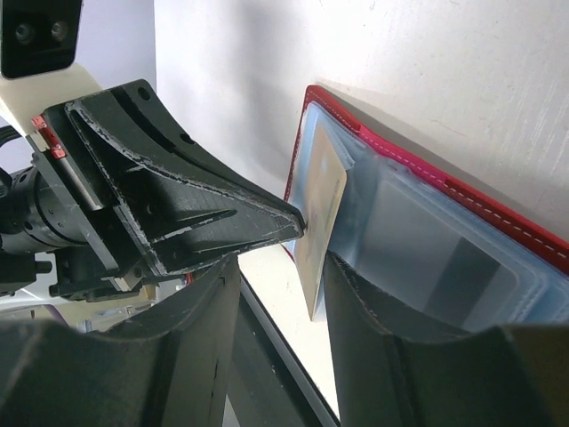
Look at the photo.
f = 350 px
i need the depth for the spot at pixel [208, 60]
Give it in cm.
roughly 32.6 cm
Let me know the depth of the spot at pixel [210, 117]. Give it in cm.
roughly 34.0 cm
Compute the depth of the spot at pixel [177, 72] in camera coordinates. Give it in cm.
roughly 44.0 cm
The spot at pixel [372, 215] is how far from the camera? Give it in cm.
roughly 14.1 cm
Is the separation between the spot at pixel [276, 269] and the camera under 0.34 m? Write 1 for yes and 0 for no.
1
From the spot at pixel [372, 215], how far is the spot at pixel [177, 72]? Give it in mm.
roughly 392 mm
